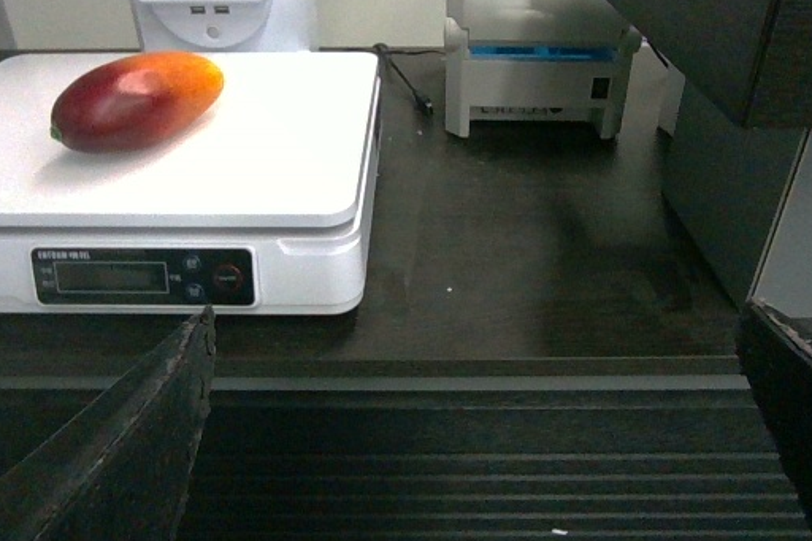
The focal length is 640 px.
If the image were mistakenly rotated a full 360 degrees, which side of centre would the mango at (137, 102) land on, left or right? Left
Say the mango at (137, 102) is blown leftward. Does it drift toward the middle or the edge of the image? The edge
